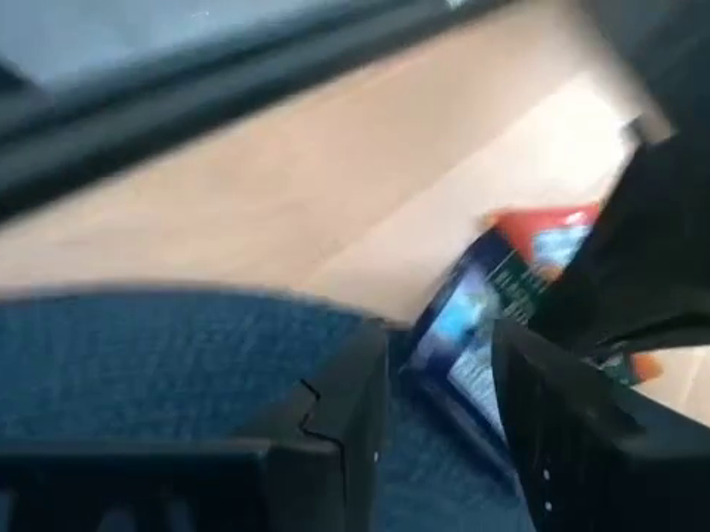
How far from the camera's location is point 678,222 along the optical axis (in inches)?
4.64

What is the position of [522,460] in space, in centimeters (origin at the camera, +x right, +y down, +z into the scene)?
(3.1, 3.5, 8.5)

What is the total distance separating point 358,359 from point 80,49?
0.11 metres

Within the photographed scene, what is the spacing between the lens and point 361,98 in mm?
175

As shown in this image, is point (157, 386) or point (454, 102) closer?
point (157, 386)

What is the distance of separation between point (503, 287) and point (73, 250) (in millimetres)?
128

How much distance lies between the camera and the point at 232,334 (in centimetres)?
12.5

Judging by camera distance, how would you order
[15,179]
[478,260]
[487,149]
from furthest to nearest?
[487,149] > [478,260] > [15,179]

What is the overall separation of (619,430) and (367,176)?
0.12 metres

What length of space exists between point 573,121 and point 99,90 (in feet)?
0.66

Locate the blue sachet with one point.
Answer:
[482,333]

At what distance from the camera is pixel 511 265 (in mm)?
169

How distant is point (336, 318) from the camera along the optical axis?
0.14 meters

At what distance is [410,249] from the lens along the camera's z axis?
0.529 ft

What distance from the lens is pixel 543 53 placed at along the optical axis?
0.24 m

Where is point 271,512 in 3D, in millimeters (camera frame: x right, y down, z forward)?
(-8, 23, 45)

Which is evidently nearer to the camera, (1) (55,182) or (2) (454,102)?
(1) (55,182)

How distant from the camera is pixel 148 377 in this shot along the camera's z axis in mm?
114
